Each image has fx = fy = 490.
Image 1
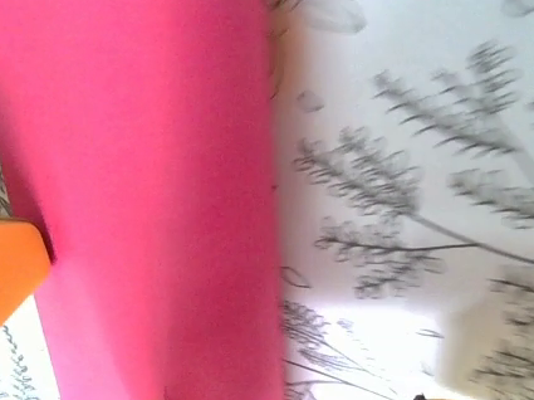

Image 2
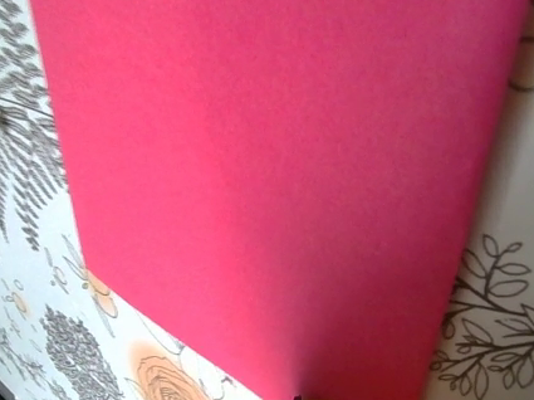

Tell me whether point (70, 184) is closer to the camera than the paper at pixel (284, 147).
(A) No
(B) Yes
(A)

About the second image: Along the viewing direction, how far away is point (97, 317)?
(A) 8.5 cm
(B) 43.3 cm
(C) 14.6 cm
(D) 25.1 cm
(C)

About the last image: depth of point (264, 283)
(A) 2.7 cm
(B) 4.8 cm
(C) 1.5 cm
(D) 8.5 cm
(D)

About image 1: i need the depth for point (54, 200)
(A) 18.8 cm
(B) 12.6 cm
(B)

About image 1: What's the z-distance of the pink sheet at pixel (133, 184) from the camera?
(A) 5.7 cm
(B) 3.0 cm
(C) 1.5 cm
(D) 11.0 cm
(D)

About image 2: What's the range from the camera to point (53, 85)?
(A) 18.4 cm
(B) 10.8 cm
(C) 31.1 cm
(B)

